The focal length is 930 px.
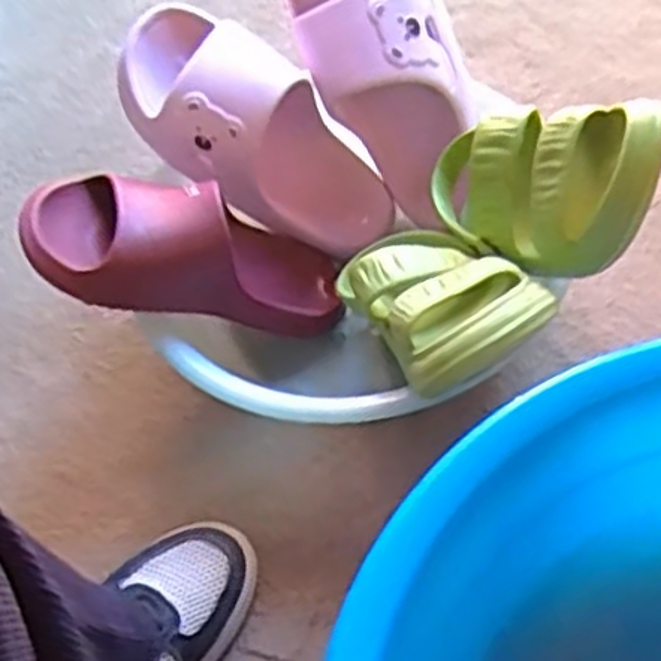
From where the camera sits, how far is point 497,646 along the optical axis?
541mm

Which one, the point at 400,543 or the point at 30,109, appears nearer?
the point at 400,543

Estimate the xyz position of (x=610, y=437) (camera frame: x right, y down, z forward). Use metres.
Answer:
(0.159, 0.060, 0.511)

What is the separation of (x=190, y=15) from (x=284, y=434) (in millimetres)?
329

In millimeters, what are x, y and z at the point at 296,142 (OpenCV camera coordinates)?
(-25, -149, 741)

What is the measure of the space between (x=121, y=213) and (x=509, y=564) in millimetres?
334

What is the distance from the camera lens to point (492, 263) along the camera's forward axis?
57.8cm

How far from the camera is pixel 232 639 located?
62.5 cm

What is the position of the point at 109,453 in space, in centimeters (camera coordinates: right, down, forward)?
(-16.3, 9.2, 72.1)

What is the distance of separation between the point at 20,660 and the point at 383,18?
19.63 inches

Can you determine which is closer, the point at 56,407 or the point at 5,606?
the point at 5,606

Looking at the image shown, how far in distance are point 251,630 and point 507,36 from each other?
2.003ft

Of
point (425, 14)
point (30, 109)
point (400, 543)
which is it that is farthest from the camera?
point (30, 109)

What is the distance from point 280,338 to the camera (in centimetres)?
73.3

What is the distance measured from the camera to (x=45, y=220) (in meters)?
0.627

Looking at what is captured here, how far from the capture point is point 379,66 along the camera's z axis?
685mm

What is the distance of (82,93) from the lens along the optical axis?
3.080 feet

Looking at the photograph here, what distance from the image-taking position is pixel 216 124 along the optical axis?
698mm

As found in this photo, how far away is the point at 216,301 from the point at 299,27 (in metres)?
0.229

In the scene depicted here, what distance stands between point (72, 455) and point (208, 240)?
21.1 cm

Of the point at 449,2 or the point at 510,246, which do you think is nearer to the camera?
the point at 510,246

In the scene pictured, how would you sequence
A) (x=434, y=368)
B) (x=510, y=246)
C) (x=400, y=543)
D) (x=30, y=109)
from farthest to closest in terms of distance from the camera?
(x=30, y=109) → (x=510, y=246) → (x=434, y=368) → (x=400, y=543)

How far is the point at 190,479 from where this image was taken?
2.293 feet
